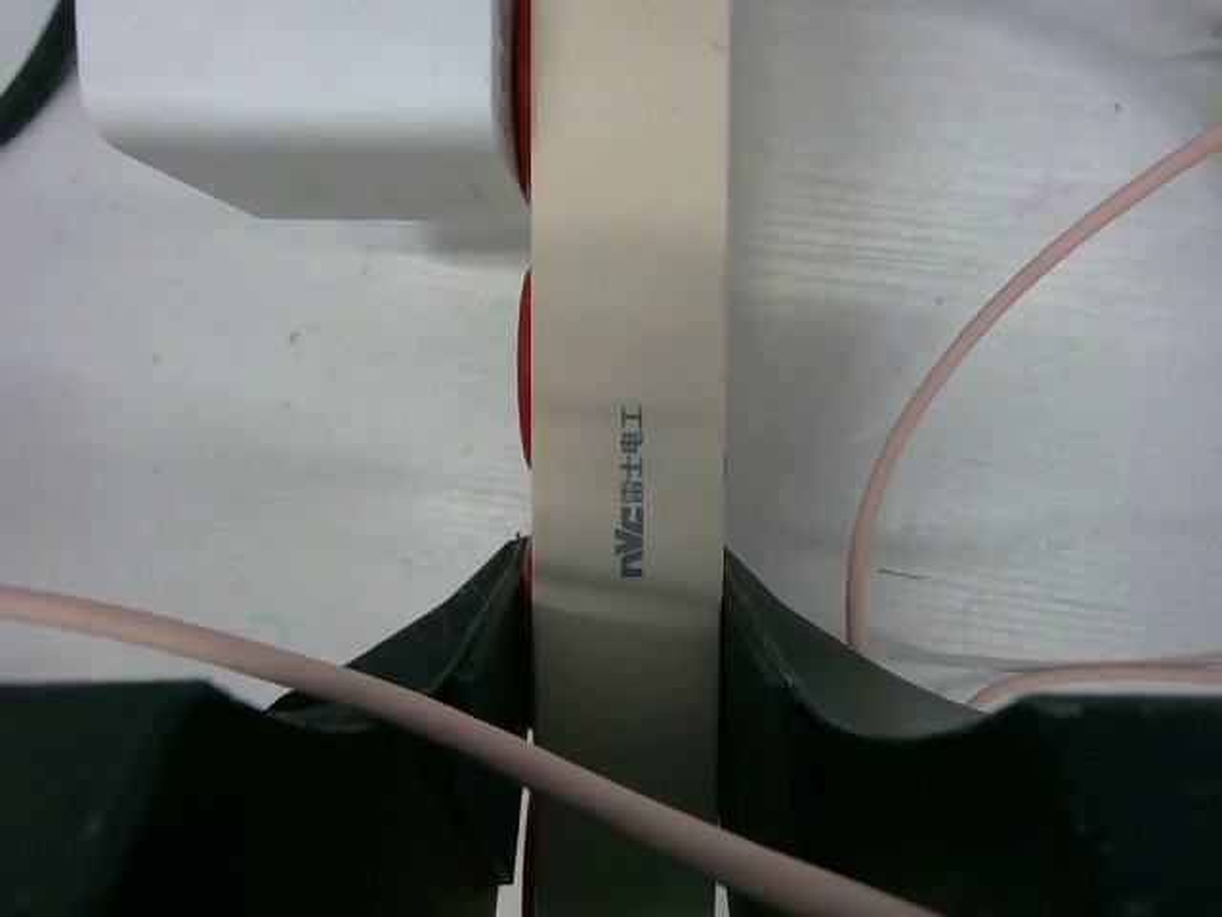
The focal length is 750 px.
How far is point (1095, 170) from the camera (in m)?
0.146
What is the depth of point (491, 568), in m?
0.128
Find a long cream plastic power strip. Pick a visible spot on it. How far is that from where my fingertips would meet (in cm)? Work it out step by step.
Where the fingertips would meet: at (619, 561), depth ~ 14.9 cm
Long cream plastic power strip: at (631, 161), depth ~ 10.6 cm
Forward = object depth - fingertip depth = 10.6 - 14.9 = -4.3 cm
Right of the fingertips ~ 0.2 cm
Down from the fingertips ~ -6.2 cm
Total distance = sqrt(forward**2 + right**2 + down**2) = sqrt((-4.3)**2 + 0.2**2 + (-6.2)**2) = 7.5 cm
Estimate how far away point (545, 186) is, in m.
0.107
